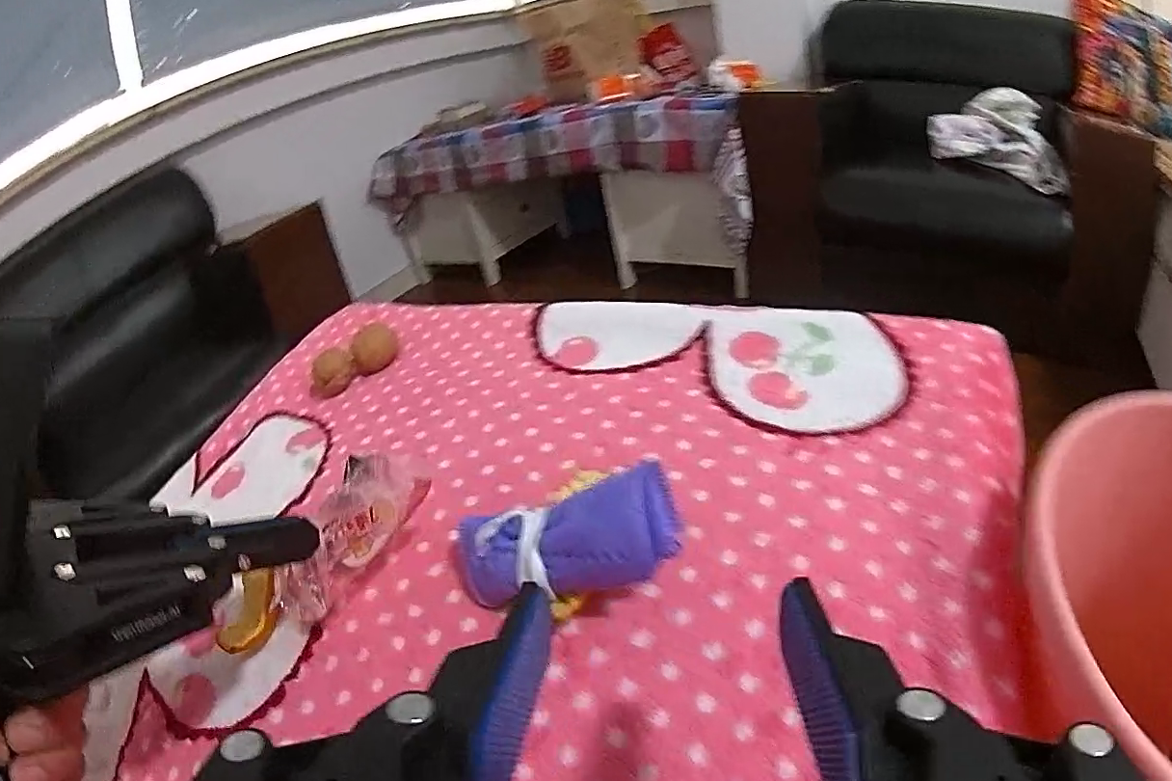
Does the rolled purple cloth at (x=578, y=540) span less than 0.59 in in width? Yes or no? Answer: no
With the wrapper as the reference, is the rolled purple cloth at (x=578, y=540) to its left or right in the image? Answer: right
